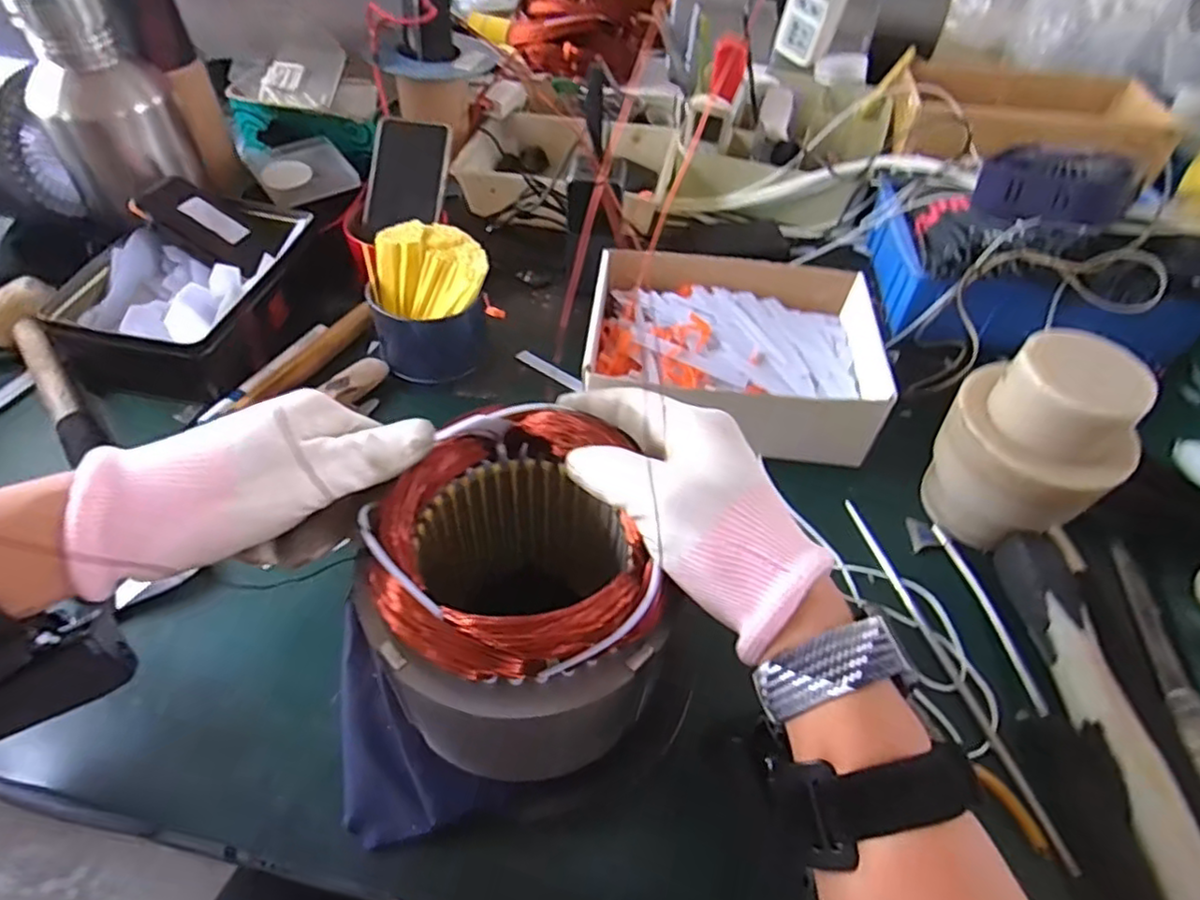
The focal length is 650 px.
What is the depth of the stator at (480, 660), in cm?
33.7
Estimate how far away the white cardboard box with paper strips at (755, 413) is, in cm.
58.1
